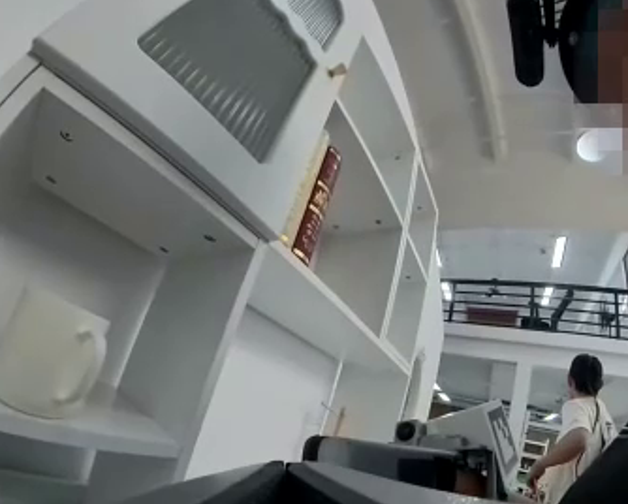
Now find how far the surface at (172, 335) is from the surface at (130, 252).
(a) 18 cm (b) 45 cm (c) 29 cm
(a) 18 cm
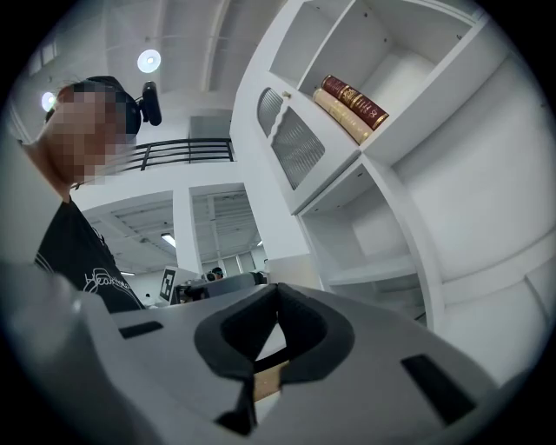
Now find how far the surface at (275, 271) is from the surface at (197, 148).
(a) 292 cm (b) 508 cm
(a) 292 cm
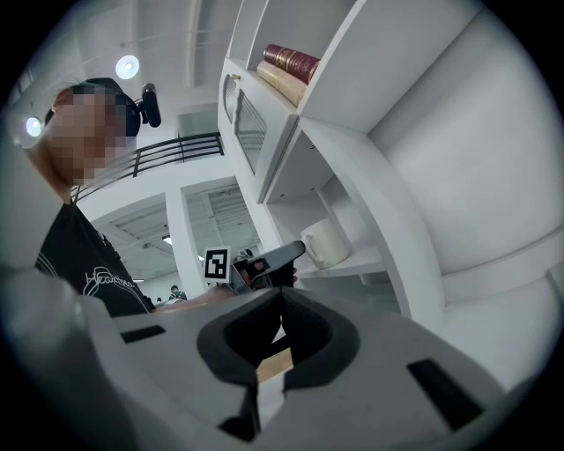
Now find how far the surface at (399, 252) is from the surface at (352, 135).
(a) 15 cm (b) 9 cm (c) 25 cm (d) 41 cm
(c) 25 cm
